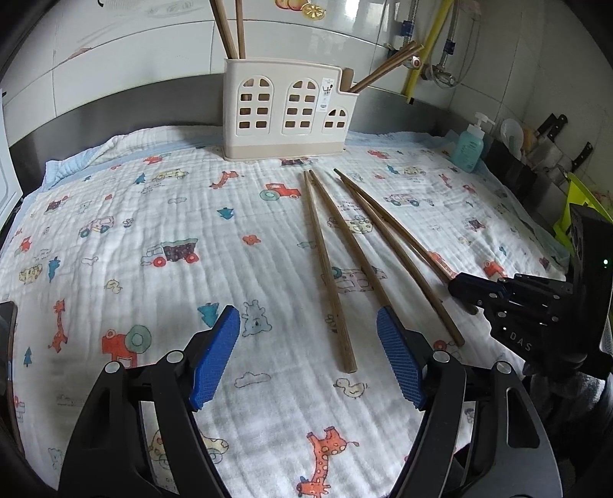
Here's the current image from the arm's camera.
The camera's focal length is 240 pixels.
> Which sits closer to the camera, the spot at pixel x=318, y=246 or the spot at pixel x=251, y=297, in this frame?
The spot at pixel x=251, y=297
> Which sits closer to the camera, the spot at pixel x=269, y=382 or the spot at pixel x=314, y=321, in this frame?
The spot at pixel x=269, y=382
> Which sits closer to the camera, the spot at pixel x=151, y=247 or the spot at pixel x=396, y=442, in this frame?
The spot at pixel x=396, y=442
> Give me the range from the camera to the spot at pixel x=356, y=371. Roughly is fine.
Roughly 13 cm
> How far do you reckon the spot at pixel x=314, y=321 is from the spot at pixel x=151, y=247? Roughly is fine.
Roughly 15 cm
